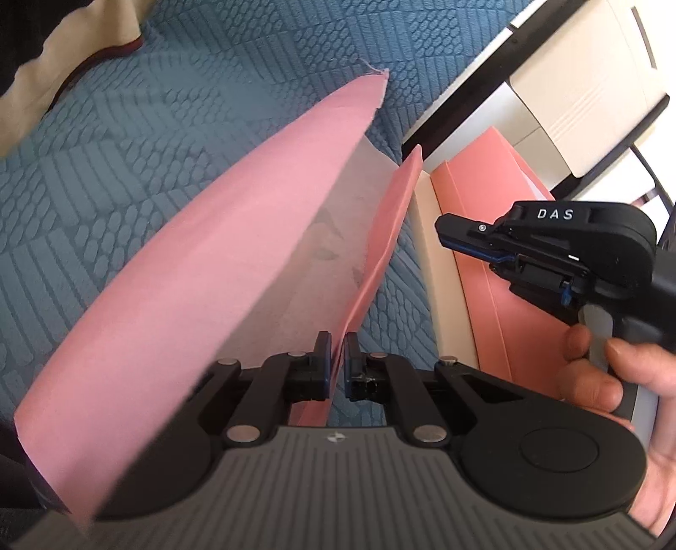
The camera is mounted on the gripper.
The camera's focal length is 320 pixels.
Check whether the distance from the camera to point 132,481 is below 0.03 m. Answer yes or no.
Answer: No
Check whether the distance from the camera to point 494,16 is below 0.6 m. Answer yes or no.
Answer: Yes
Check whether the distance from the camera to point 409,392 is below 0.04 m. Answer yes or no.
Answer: No
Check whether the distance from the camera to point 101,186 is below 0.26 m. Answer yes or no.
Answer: Yes
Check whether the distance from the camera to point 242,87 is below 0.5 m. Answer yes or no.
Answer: Yes
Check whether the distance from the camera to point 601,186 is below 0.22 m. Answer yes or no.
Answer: No
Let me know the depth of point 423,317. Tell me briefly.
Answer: The z-distance from the camera to point 423,317 is 0.285 m.
